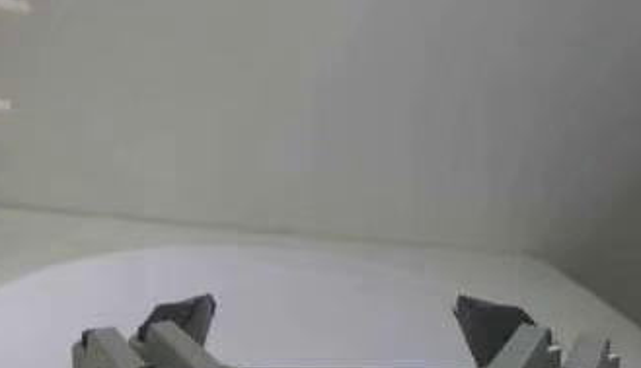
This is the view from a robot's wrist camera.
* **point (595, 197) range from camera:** 26.7 in.
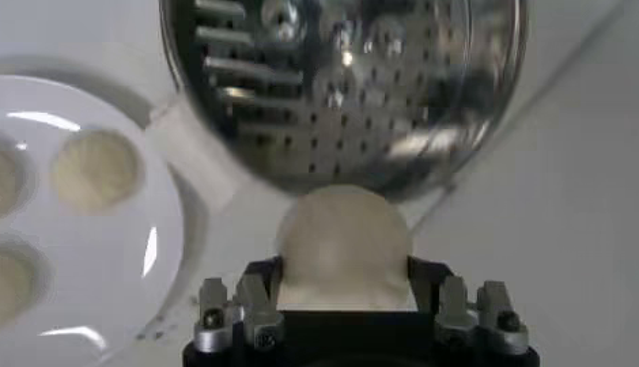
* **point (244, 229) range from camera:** 21.4 in.
